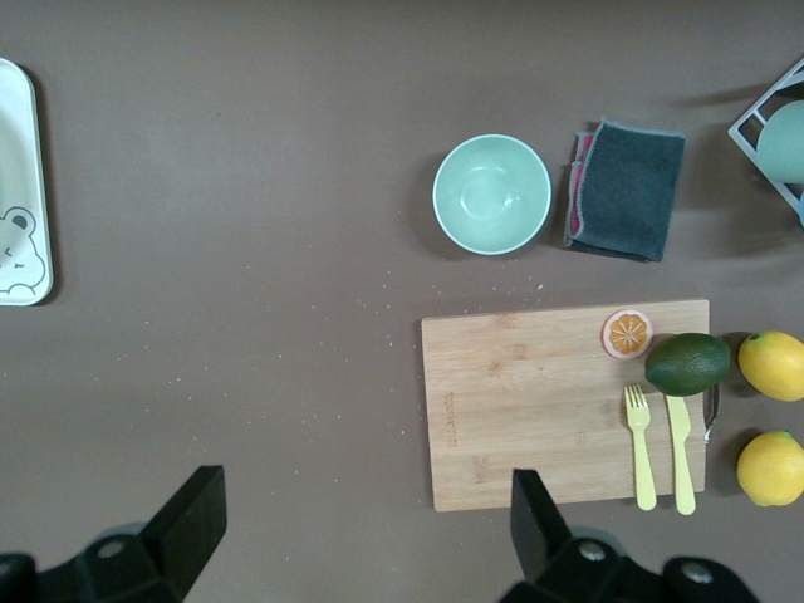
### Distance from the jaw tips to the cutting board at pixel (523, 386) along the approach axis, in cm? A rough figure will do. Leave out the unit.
39

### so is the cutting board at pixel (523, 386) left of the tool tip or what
no

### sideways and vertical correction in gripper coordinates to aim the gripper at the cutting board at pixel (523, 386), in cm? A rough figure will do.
right 15 and down 8

